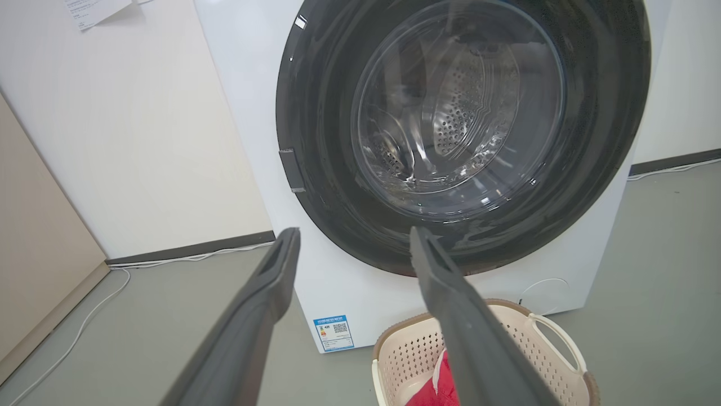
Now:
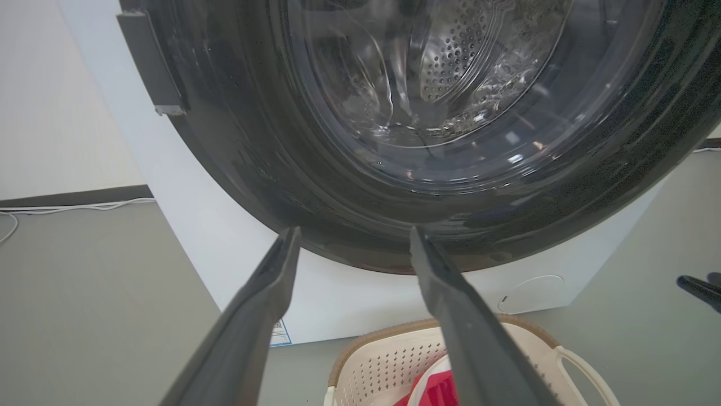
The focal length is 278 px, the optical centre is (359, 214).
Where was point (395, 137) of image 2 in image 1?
[412, 187]
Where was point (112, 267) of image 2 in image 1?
[208, 302]
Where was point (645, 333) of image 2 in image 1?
[655, 326]
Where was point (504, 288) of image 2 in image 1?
[517, 292]
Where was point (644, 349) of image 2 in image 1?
[654, 339]
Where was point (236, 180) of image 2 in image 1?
[327, 223]
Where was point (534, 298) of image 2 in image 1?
[546, 300]
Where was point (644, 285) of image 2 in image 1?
[654, 286]
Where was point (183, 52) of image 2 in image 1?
[306, 162]
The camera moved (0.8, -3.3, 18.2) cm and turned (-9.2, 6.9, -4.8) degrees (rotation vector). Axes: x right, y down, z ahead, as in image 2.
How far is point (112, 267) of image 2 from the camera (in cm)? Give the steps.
In image 1: (208, 302)
Lens distortion: too large to triangulate
Depth ≈ 67.1 cm
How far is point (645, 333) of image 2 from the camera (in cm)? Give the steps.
In image 1: (655, 326)
Lens distortion: too large to triangulate
Depth ≈ 51.0 cm
